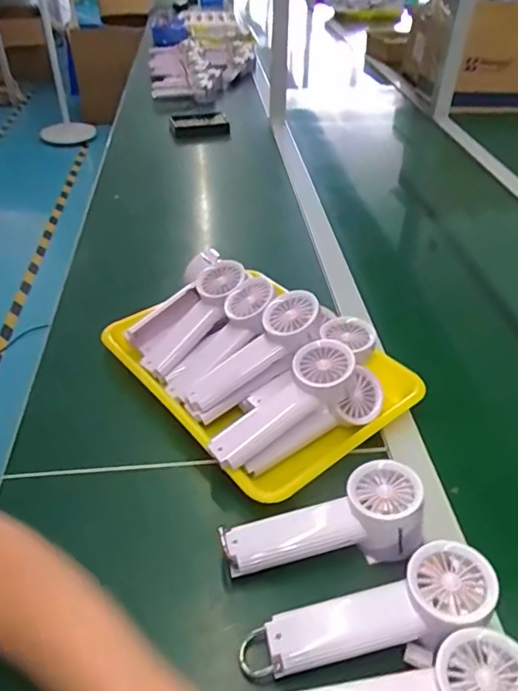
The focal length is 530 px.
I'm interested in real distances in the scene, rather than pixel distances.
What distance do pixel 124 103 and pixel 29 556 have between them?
136.3cm

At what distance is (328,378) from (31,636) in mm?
337

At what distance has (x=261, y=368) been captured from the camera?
1.917 feet

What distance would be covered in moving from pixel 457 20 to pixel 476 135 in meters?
0.337

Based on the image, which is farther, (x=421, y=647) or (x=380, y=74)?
(x=380, y=74)

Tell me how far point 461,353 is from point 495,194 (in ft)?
4.100

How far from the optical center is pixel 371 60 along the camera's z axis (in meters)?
2.142

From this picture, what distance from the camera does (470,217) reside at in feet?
5.811

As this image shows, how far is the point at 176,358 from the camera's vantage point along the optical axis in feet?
2.087

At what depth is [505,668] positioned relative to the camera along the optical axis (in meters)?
0.353

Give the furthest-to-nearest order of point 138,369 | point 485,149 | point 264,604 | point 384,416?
1. point 485,149
2. point 138,369
3. point 384,416
4. point 264,604

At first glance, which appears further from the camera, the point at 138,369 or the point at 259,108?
the point at 259,108

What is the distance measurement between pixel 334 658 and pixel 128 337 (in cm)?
42.8

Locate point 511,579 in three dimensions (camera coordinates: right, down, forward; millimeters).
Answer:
(317, 294, 668)

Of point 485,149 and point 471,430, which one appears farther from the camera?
point 485,149

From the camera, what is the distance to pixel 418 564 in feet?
1.356

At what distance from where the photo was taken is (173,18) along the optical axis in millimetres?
2360

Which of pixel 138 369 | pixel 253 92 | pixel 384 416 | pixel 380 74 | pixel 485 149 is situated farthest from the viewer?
pixel 380 74

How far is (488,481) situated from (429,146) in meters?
1.324

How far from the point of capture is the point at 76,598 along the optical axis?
1.125 feet

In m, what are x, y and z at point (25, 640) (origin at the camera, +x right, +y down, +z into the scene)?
(-0.141, 0.178, 0.321)

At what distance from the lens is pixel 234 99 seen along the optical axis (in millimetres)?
1728

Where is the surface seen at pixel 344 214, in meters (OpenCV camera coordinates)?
(0.283, -0.437, 1.780)
